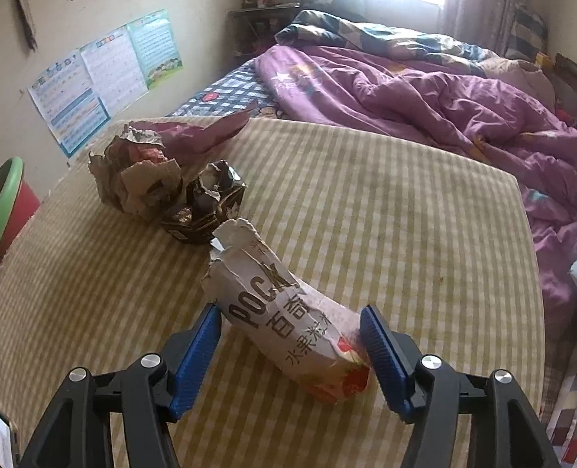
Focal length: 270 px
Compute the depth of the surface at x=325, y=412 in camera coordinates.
The camera sees the surface at x=325, y=412 at a depth of 112 millimetres.
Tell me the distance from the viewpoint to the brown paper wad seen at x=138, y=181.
The distance from the camera to the brown paper wad seen at x=138, y=181 is 162 millimetres.
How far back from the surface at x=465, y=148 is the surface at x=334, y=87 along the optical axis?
From the camera, the surface at x=334, y=87 is more distant than the surface at x=465, y=148 by 270 millimetres.
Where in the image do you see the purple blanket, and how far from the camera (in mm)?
x=419, y=95, 680 millimetres
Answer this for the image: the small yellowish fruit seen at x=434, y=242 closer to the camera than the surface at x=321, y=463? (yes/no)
I can't answer that: there isn't a small yellowish fruit in the photo.
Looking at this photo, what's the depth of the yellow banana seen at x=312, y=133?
I can't see the yellow banana here.
